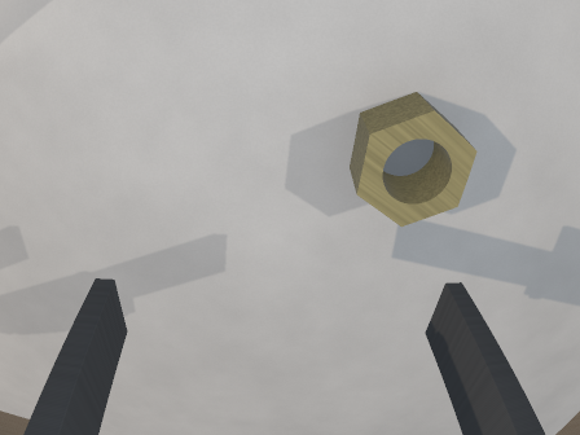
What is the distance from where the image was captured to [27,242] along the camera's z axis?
0.176 m

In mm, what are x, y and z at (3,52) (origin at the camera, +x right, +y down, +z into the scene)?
(-110, -66, 122)

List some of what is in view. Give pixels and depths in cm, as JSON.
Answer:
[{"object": "nut", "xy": [422, 184], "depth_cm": 14.6}]

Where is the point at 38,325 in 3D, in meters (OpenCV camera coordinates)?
(-0.156, 0.068, 0.214)

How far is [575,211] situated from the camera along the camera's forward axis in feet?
0.538

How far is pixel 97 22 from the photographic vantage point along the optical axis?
12.0cm

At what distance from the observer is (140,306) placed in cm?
19.9

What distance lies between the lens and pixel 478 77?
132 mm

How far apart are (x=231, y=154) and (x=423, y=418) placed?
0.793 ft

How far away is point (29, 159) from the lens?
15.0cm

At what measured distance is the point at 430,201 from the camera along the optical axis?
13.8cm

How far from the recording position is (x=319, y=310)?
0.198 m
